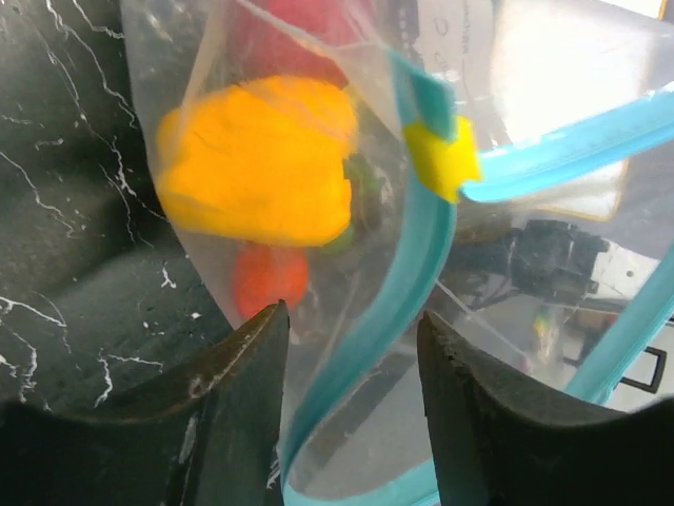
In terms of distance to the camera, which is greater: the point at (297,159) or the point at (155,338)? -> the point at (155,338)
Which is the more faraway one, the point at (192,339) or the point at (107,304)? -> the point at (192,339)
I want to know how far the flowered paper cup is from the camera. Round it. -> not found
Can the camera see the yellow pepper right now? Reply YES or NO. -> YES
